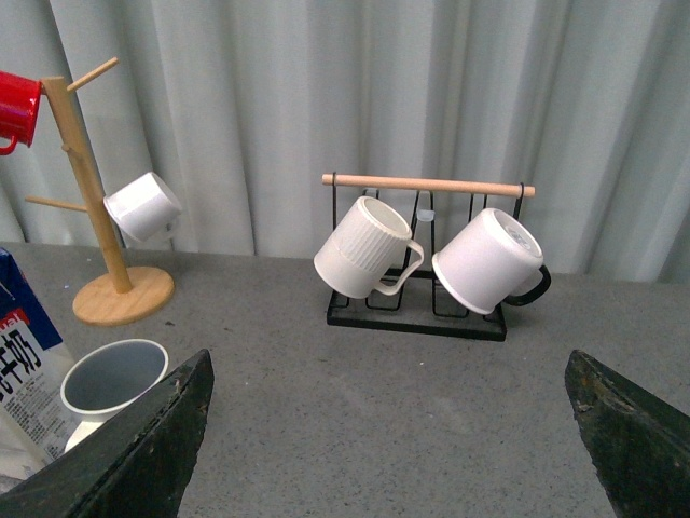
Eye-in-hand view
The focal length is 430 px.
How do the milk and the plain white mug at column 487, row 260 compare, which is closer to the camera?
The milk

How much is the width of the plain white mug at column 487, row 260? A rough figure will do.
About 4 inches

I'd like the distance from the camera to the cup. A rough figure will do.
About 15 inches

